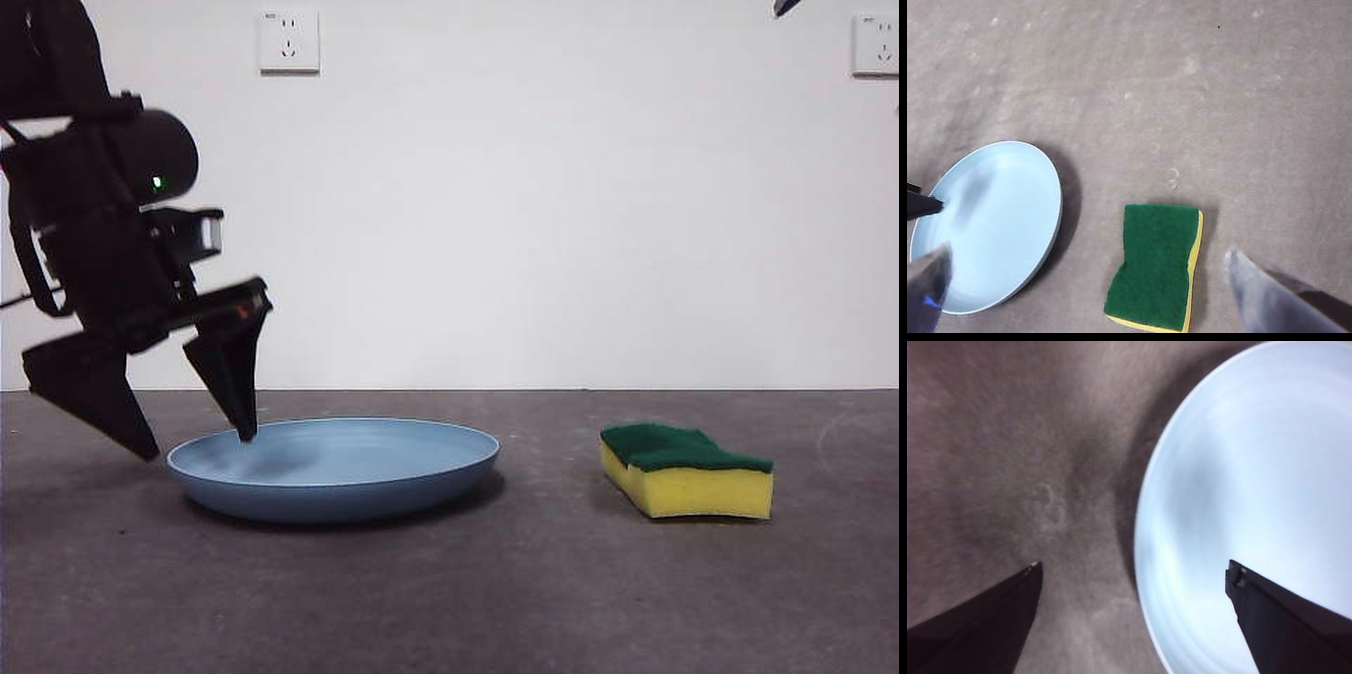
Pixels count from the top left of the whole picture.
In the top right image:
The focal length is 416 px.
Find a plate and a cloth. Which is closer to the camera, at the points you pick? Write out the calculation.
Plate: pixel (996, 220), depth ≈ 47.6 cm
Cloth: pixel (1157, 266), depth ≈ 33.8 cm
Depths: 33.8 < 47.6
Answer: cloth
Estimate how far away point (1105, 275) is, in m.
0.392
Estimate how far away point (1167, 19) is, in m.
0.501
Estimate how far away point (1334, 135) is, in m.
0.353
